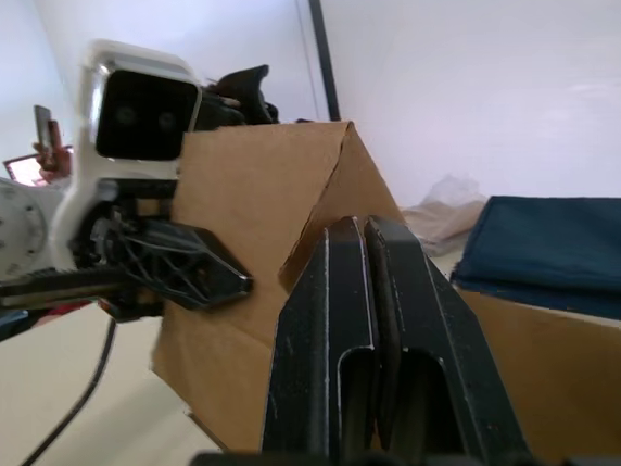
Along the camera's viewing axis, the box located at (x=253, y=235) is 12 centimeters out.
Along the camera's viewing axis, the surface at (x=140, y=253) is 16 centimeters out.
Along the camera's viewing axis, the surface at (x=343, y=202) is 11 centimeters out.
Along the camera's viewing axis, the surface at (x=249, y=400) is 13 centimeters out.
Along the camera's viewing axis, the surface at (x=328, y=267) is 7 centimeters out.
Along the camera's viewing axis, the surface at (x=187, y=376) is 16 centimeters out.
